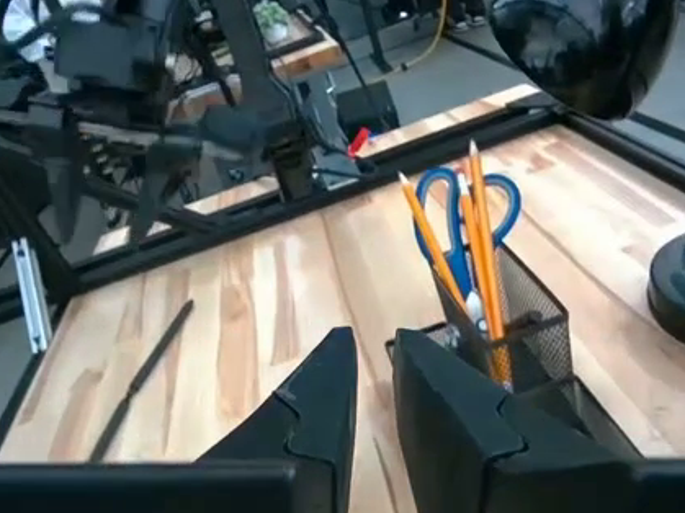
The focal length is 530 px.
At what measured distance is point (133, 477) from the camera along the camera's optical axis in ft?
0.11

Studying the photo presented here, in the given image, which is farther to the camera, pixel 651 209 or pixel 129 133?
pixel 651 209

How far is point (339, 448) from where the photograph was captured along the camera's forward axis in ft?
0.20

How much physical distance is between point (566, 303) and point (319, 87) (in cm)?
156.8

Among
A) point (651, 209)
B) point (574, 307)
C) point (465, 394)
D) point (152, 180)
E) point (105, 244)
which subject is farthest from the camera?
point (105, 244)

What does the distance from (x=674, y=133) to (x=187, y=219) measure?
223.8 cm

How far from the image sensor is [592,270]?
47.5 centimetres

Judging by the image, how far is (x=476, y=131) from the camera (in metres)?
0.76

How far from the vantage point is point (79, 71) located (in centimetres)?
32.5

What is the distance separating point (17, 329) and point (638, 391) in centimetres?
78.7

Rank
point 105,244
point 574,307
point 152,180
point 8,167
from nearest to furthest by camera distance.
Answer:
point 152,180, point 574,307, point 8,167, point 105,244

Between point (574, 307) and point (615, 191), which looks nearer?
point (574, 307)

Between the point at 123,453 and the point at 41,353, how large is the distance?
0.849 ft

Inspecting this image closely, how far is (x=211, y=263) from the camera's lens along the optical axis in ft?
2.30

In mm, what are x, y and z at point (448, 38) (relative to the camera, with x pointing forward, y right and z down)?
(4168, 828, -1702)

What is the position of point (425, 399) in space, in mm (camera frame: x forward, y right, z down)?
(84, 13, 23)

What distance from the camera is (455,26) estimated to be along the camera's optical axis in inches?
169.23

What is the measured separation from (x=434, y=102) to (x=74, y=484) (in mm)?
3297

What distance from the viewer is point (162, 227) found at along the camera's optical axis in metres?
0.83

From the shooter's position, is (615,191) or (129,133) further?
(615,191)

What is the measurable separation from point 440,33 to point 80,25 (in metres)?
4.27

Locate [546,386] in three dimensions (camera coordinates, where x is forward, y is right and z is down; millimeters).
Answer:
(330, 127, 81)

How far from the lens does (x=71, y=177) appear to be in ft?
1.15
